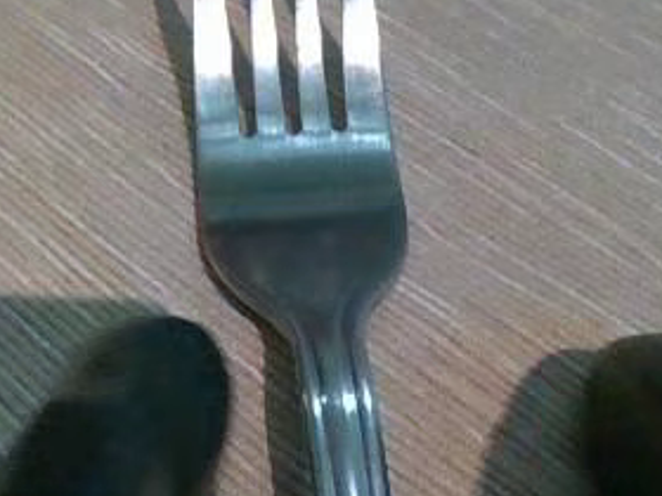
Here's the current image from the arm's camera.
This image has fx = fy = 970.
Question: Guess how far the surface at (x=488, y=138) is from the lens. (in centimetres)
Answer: 13.2 centimetres

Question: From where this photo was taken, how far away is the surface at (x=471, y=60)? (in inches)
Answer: 5.5 inches

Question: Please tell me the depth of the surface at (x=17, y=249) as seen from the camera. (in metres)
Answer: 0.119 metres

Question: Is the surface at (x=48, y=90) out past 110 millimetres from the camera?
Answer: yes

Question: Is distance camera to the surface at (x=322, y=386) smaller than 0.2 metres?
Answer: yes

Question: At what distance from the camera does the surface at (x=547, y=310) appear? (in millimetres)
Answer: 116 millimetres

